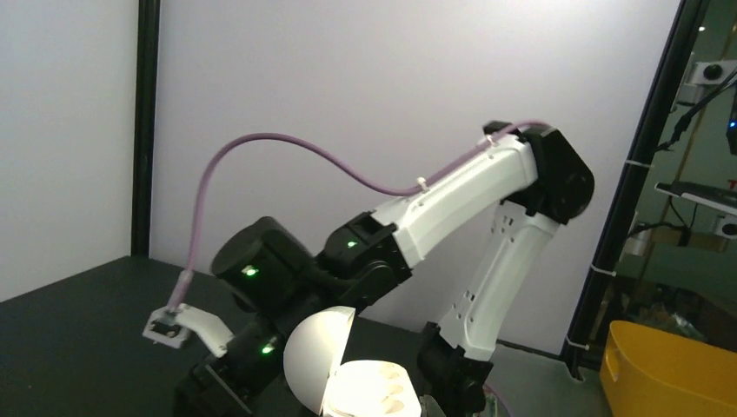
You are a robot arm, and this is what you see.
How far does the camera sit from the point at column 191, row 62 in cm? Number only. 82.0
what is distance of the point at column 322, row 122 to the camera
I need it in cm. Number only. 78.7
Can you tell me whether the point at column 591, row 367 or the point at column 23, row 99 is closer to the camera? point at column 23, row 99
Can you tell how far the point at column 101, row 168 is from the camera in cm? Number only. 79.0
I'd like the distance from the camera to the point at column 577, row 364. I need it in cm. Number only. 74.9
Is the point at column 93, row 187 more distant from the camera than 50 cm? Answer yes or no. yes
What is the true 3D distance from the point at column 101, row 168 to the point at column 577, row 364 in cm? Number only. 106.0
